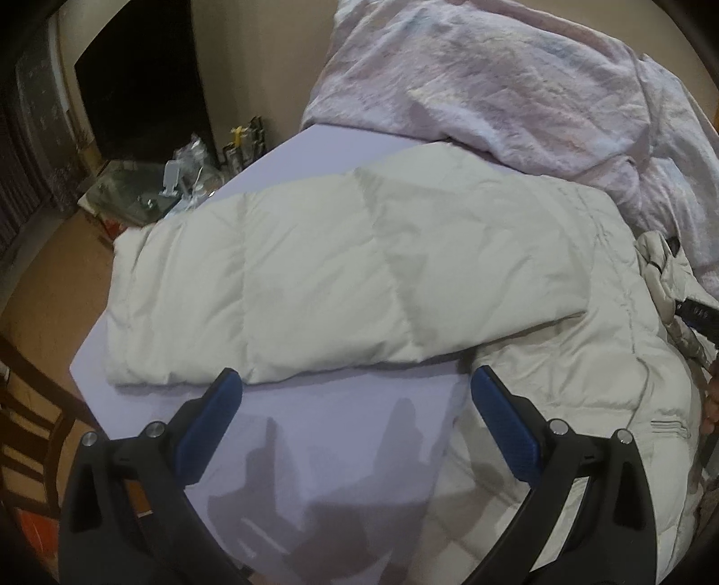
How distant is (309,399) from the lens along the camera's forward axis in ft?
0.484

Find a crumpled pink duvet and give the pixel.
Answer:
(517, 77)

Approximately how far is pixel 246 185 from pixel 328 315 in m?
0.197

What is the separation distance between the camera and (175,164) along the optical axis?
1.828 feet

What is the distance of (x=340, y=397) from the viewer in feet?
0.488

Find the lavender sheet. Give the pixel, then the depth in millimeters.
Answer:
[342,432], 137 millimeters

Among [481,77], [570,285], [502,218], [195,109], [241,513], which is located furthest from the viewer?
[195,109]

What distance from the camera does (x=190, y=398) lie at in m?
0.144

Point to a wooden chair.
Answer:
[27, 428]

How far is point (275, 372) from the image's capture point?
0.476 feet

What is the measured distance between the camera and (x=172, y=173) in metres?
0.570

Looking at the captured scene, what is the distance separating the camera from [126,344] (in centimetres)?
13.3

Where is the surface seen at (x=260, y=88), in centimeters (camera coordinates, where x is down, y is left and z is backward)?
(-57.9, 27.6, -58.9)

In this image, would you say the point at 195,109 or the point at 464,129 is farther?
the point at 195,109

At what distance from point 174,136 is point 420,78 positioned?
76.4cm

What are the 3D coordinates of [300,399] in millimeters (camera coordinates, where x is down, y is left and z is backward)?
(60, 33, -148)

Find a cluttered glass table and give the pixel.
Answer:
(148, 189)

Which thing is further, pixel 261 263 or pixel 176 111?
pixel 176 111

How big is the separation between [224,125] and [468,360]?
38.47 inches

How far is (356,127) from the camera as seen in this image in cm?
36.5

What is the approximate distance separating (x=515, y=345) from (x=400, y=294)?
77mm
